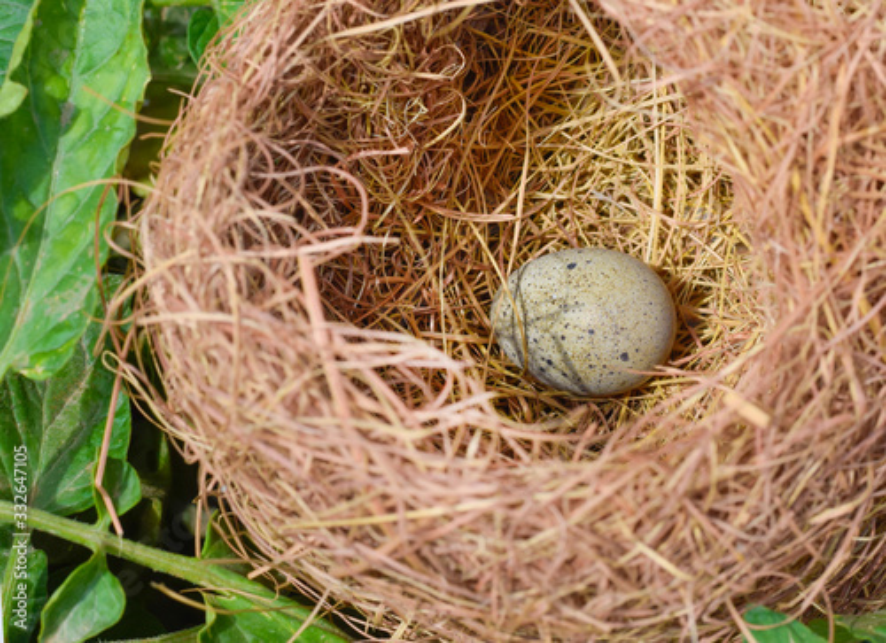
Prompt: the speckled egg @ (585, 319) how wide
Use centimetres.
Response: 2.5

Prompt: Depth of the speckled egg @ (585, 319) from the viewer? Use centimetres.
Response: 21.5

